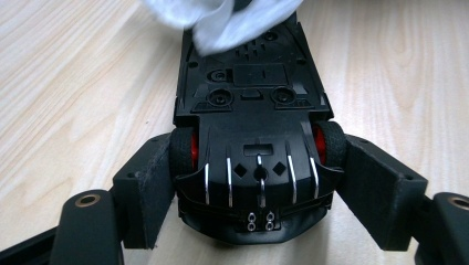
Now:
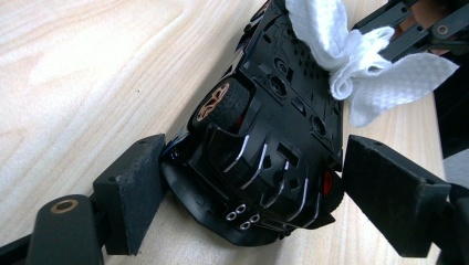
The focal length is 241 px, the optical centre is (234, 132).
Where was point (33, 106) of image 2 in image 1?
[75, 159]
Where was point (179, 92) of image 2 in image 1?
hidden
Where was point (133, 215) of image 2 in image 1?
on the gripper
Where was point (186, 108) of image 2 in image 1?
hidden
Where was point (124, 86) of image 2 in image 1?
[135, 122]
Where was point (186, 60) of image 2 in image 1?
hidden
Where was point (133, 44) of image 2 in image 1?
[137, 85]
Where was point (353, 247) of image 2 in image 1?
hidden
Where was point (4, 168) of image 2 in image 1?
hidden
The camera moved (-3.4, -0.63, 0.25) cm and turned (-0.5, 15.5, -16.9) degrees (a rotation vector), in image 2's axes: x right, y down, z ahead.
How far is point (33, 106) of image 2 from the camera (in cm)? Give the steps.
In image 1: (75, 159)
Lens distortion: small
Corrected for the turn = (75, 159) rotated by (0.5, -15.5, 16.9) degrees = (-43, 92)
Disparity in x = -43 - 33 = -76 px
Pixels from centre = -43 - 234 = -277 px
Depth = (focal length * move right - pixels from centre * move ahead) / disparity = (241 * (-3.4) - (-277) * 0.25) / (-76) = (-819.4 - (-69.25)) / (-76) = -750.15 / (-76) = 9.9 cm
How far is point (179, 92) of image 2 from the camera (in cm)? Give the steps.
In image 1: hidden, so can't triangulate
Depth by eye: about 12.7 cm
